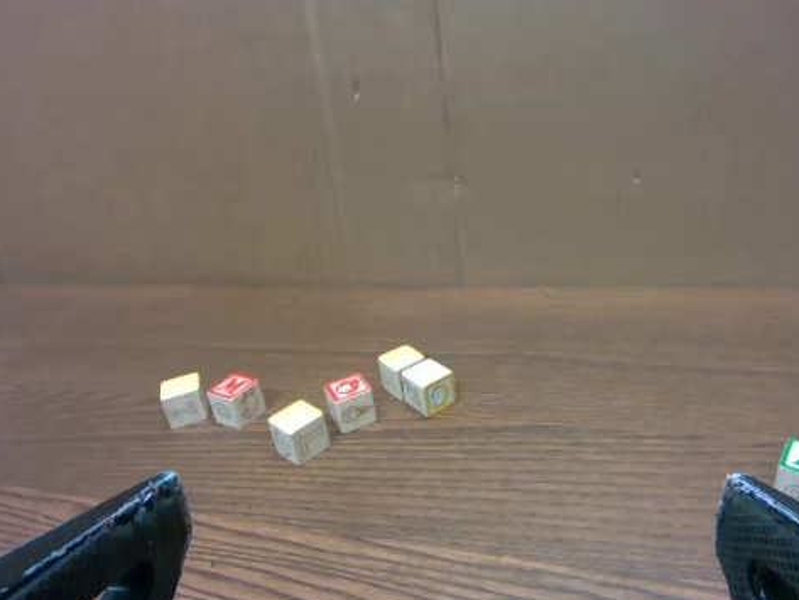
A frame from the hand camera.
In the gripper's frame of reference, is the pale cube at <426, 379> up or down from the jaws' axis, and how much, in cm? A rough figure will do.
down: 16
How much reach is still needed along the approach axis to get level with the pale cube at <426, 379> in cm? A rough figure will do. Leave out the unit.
29
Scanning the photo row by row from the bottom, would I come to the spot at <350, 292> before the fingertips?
no
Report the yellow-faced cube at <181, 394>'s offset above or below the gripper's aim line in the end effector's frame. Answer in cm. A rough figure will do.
down: 18
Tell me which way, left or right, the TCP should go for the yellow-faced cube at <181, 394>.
left
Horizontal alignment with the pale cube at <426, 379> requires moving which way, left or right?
left
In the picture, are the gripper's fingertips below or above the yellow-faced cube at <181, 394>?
below
